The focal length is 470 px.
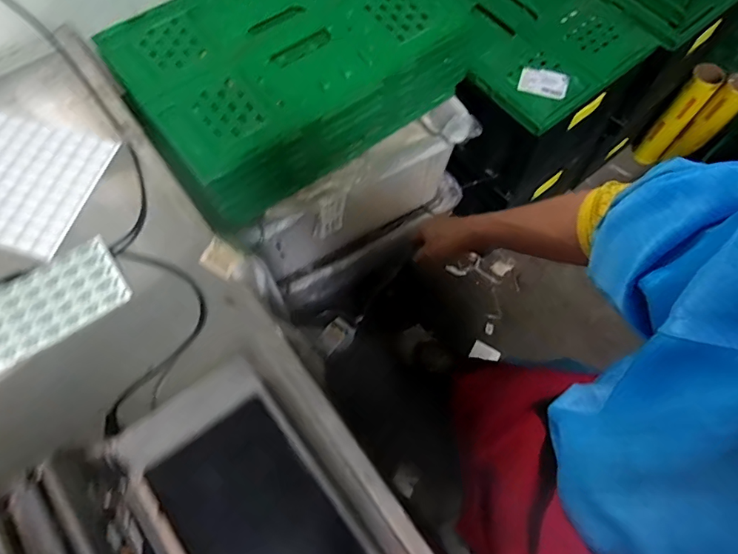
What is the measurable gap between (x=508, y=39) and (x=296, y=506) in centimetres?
103.8

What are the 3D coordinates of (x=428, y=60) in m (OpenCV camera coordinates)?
(0.113, -0.411, 0.884)

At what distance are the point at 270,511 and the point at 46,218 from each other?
54.2 centimetres

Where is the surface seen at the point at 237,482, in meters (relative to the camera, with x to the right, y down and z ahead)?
(-0.127, 0.199, 0.457)

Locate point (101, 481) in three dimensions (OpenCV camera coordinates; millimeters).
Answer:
(-248, 190, 444)

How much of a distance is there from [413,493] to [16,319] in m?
0.976

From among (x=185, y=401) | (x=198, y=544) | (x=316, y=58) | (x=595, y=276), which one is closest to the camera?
(x=595, y=276)

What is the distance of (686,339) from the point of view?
0.216 metres

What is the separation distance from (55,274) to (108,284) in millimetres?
77

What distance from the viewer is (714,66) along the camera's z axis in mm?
1324

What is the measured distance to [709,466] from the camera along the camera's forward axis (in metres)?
0.182

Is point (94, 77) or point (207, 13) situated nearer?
point (94, 77)

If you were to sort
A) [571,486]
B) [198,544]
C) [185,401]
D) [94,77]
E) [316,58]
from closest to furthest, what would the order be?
[571,486]
[198,544]
[185,401]
[94,77]
[316,58]

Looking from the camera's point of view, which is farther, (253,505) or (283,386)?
(283,386)

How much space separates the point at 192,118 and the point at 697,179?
73.7cm

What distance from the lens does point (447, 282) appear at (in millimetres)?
1389

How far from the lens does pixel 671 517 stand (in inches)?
7.67

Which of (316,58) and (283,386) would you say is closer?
(283,386)

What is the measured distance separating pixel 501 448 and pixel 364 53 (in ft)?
2.303

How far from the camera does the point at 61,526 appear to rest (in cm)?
38.6

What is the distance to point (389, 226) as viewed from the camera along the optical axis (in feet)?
4.280

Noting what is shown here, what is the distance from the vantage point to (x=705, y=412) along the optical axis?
0.188 m

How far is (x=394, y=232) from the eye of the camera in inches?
50.79
